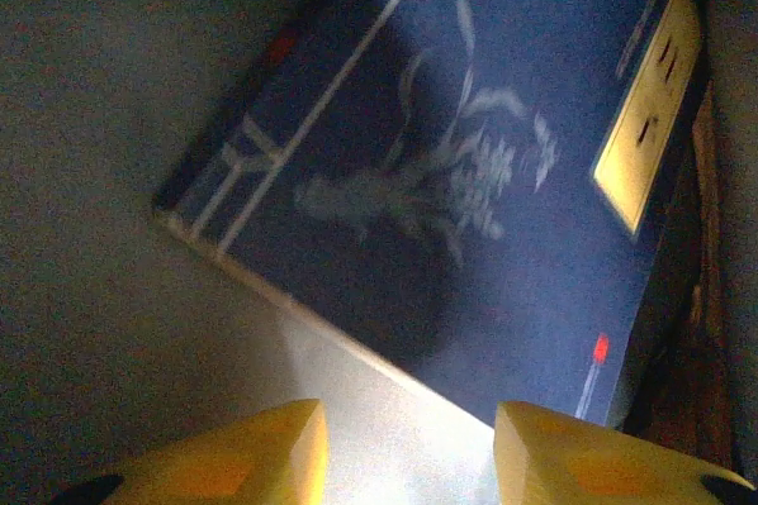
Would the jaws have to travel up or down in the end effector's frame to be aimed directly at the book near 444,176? up
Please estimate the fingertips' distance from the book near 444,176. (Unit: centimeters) about 5 centimeters
